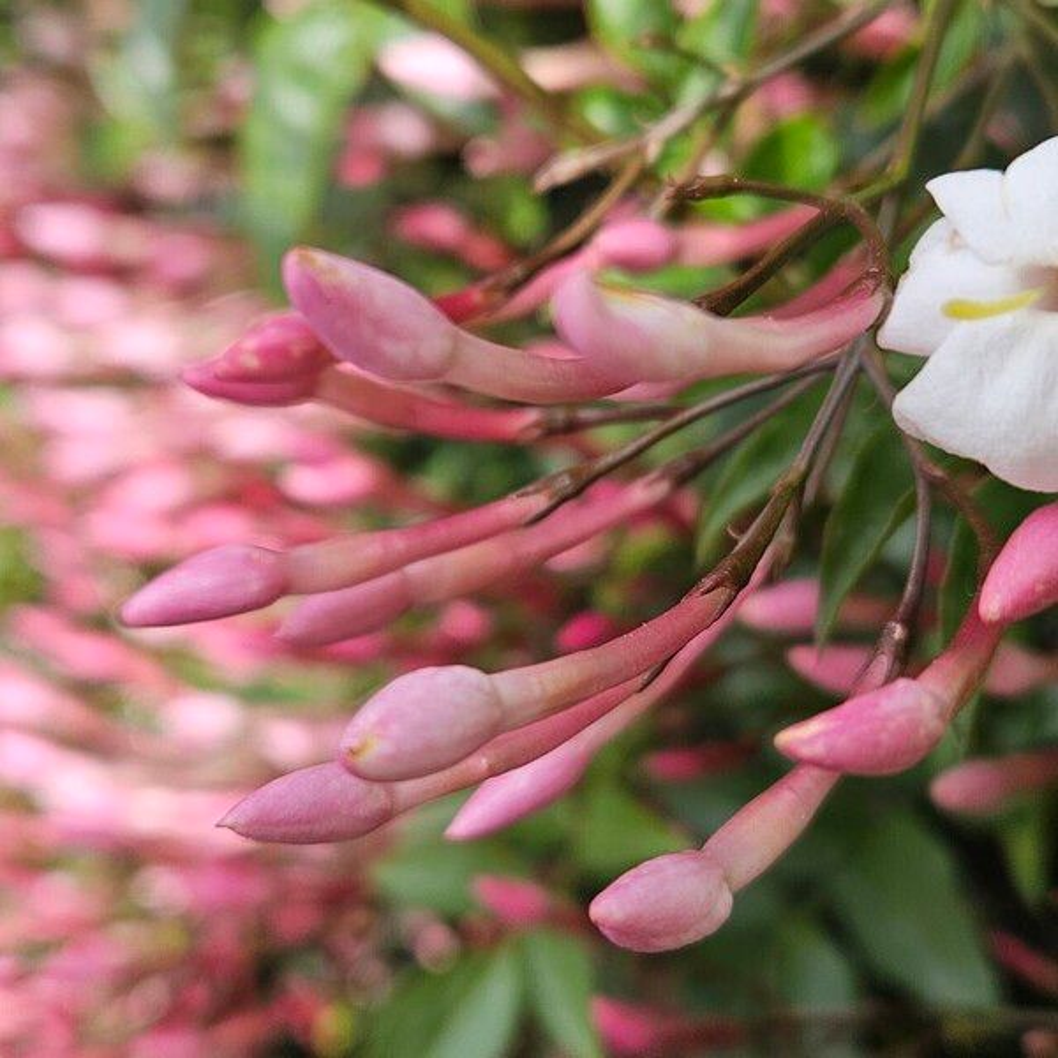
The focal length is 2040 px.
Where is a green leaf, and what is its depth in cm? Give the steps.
Position in the image: (863, 519)
Edges: (817, 635), (896, 432)
Apparent span = √((896 - 817)² + (635 - 432)²) = 218 px
True span ≈ 1.4 cm
Depth = focal length · true span / apparent span = 2040 · 1.4 / 218 = 13.1 cm
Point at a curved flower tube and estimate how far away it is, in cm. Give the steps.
Position in the image: (311, 565)
Edges: (120, 610), (547, 501)
Apparent span = √((547 - 120)² + (610 - 501)²) = 441 px
True span ≈ 2.5 cm
Depth = focal length · true span / apparent span = 2040 · 2.5 / 441 = 11.6 cm
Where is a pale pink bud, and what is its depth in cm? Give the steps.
Position in the image: (505, 699)
Edges: (342, 752), (730, 600)
Apparent span = √((730 - 342)² + (752 - 600)²) = 417 px
True span ≈ 2.1 cm
Depth = focal length · true span / apparent span = 2040 · 2.1 / 417 = 10.3 cm
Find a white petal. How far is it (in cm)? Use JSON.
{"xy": [942, 286], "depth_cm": 10.2}
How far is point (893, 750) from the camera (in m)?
0.102
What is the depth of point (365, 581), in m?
0.121
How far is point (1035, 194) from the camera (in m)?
0.101
